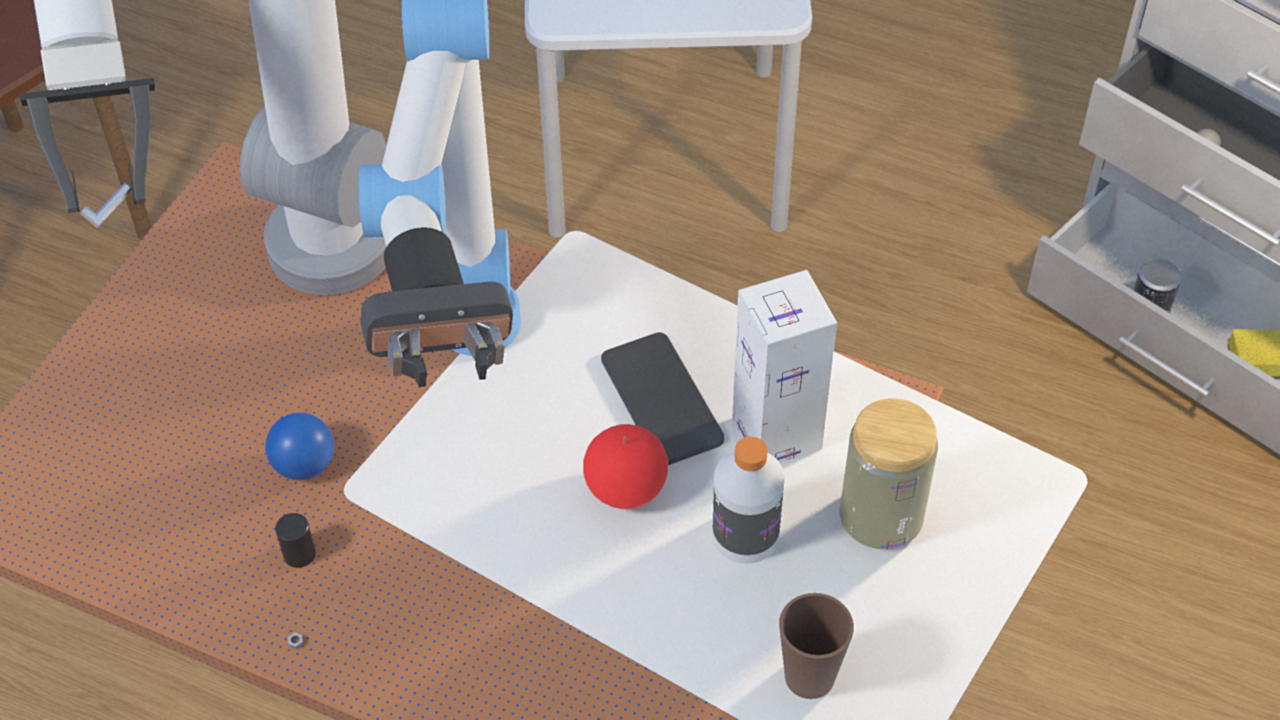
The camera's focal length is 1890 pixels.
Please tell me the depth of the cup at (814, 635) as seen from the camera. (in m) 1.71
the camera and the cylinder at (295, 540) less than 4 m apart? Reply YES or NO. YES
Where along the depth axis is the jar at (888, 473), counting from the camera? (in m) 1.71
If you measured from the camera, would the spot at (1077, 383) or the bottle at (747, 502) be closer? bottle at (747, 502)
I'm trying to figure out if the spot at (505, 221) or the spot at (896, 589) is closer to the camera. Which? spot at (896, 589)
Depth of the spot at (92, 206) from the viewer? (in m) 3.28
